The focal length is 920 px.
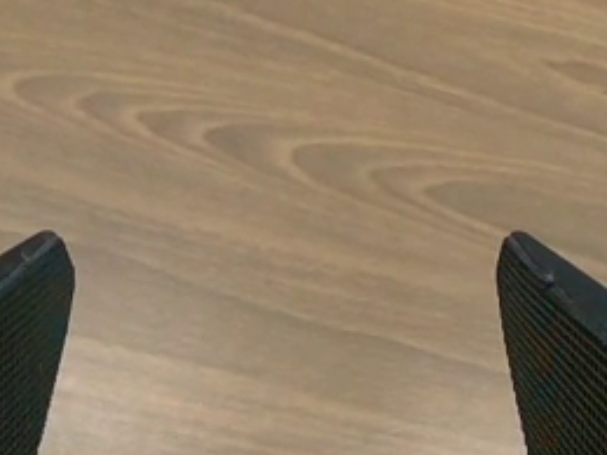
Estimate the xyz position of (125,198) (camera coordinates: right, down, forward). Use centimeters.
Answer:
(-6.8, -1.2, 35.4)

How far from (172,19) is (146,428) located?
0.540ft

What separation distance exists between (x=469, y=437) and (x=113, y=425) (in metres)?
0.131

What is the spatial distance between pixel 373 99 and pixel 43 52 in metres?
0.137

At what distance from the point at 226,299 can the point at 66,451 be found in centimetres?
7.7

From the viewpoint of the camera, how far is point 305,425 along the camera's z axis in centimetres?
34.1

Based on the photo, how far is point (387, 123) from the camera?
0.384 meters

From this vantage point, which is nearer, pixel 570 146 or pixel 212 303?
pixel 212 303

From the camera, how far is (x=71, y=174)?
0.353 m

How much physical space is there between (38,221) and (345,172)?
0.121 meters

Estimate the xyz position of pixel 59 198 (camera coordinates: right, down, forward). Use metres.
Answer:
(-0.092, -0.012, 0.349)

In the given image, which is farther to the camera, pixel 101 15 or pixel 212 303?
pixel 101 15

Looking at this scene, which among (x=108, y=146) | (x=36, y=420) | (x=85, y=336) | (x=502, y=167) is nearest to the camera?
(x=36, y=420)

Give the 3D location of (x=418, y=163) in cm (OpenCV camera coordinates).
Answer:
(4.8, -2.7, 38.1)

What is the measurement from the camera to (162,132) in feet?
1.196

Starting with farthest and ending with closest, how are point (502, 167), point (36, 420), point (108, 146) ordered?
point (502, 167) > point (108, 146) > point (36, 420)

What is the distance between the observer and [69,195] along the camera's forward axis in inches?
13.78

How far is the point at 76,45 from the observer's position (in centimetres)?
36.9

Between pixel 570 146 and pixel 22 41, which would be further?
pixel 570 146

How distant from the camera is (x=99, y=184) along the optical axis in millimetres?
354

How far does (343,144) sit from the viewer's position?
378mm

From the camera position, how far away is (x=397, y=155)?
1.248 feet

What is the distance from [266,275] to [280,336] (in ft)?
0.078
